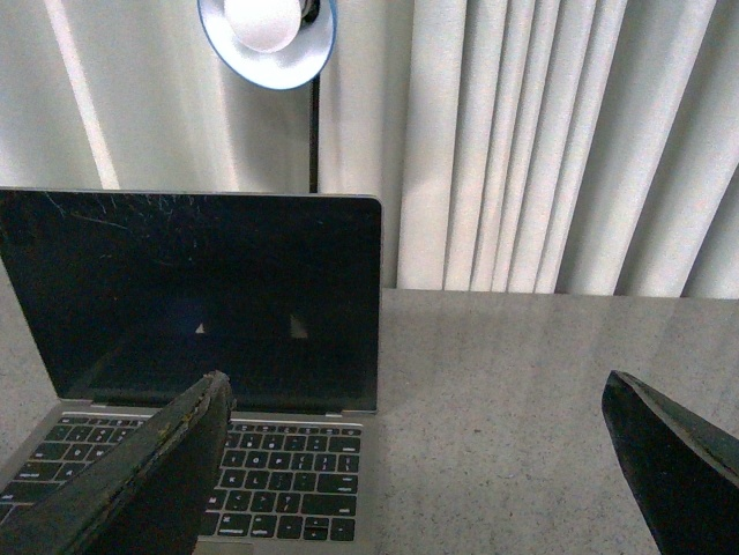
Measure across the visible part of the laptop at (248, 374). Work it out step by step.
Actual size: about 30.5 cm
Edges: (48, 371), (377, 376)
Size in pixels = sqrt((377 - 48)^2 + (376 - 371)^2) = 329 px
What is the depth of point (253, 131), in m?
0.547
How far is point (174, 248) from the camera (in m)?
0.348
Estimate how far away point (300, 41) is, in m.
0.385
